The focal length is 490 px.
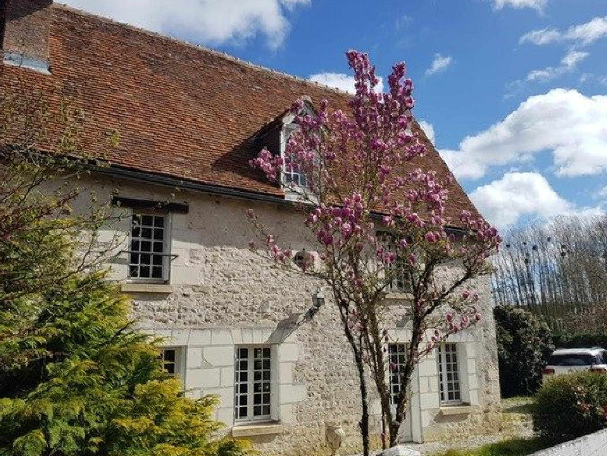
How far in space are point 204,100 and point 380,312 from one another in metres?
6.74

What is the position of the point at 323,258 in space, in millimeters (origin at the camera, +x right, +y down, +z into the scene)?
(257, 384, 6121)

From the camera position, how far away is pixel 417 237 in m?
5.97

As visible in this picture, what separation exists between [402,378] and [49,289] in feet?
13.8

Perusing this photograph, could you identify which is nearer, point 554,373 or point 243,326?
point 243,326

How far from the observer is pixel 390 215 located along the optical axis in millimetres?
6247

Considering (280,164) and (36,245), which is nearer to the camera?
(36,245)

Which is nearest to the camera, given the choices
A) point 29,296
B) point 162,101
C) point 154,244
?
point 29,296

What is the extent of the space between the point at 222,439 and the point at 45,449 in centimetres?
148

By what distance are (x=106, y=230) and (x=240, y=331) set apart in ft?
9.71

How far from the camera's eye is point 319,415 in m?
9.60

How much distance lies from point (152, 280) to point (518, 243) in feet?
141

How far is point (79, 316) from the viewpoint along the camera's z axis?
5.03 metres

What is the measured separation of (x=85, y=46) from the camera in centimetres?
1081

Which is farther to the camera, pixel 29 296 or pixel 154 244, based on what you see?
pixel 154 244

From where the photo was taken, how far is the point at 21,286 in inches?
181

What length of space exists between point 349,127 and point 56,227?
11.8ft

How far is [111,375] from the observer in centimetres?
459

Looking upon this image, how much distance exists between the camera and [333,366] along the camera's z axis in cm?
998

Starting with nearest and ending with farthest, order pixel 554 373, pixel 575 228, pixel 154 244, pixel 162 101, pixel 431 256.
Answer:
pixel 431 256 < pixel 154 244 < pixel 162 101 < pixel 554 373 < pixel 575 228

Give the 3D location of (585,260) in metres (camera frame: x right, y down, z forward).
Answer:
(21.76, 2.48, 37.37)

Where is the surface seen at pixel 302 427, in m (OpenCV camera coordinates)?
(-0.02, 3.80, 9.33)

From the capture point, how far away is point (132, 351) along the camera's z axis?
471 centimetres
